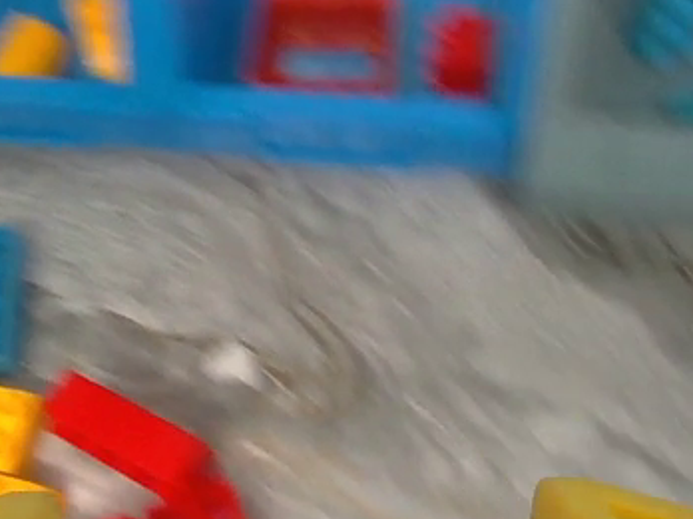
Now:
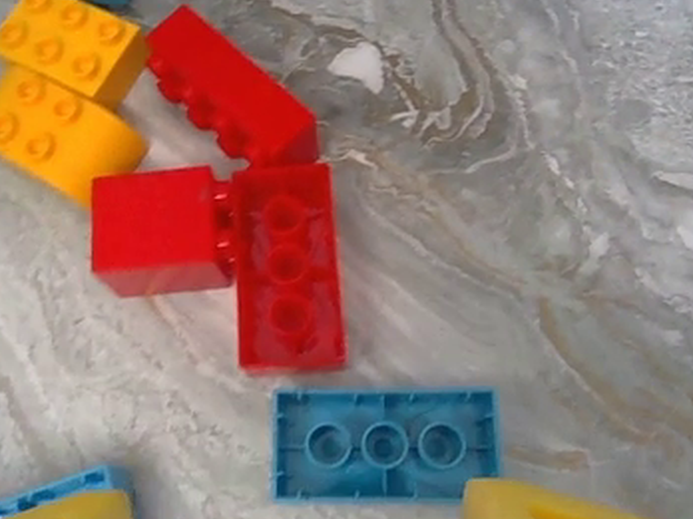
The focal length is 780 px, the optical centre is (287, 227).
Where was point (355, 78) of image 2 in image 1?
[231, 376]
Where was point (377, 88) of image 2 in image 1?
[251, 380]
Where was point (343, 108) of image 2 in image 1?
[228, 406]
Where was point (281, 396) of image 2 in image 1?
out of view
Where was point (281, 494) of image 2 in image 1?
out of view
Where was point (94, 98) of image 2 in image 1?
[8, 471]
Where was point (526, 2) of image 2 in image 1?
[354, 268]
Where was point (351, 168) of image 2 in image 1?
[250, 465]
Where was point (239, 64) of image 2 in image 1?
[126, 411]
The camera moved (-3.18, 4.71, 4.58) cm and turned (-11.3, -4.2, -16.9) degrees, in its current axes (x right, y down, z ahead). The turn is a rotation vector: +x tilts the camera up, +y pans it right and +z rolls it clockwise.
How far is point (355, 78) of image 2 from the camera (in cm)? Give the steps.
Match in image 1: (231, 376)
Lens distortion: small
Without the rotation = (231, 376) rotated by (11.3, 4.2, 16.9) degrees = (270, 208)
Parallax in y = 208 - 78 = 130 px
Pixels from centre = 208 - 227 = -19 px
Depth = (focal length × move down - pixels from centre × move ahead) / parallax = (780 × 4.71 - (-19) × 4.58) / 130 = (3673.8 - (-87.02)) / 130 = 3760.82 / 130 = 28.9 cm
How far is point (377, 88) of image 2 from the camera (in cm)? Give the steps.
Match in image 1: (251, 380)
Lens distortion: small
Without the rotation = (251, 380) rotated by (11.3, 4.2, 16.9) degrees = (288, 218)
Parallax in y = 218 - 88 = 130 px
Pixels from centre = 218 - 227 = -9 px
Depth = (focal length × move down - pixels from centre × move ahead) / parallax = (780 × 4.71 - (-9) × 4.58) / 130 = (3673.8 - (-41.22)) / 130 = 3715.02 / 130 = 28.6 cm
